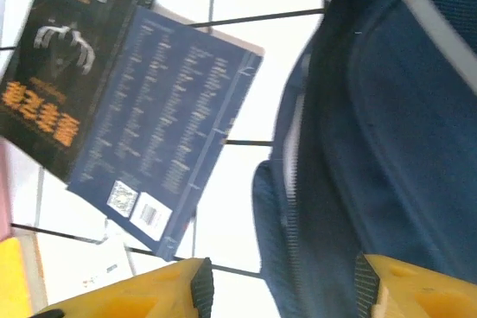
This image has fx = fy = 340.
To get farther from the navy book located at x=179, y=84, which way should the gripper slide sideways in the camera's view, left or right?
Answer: Right
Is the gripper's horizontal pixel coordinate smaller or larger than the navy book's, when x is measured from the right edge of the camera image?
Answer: Smaller
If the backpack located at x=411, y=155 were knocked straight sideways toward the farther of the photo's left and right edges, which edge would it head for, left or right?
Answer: Left
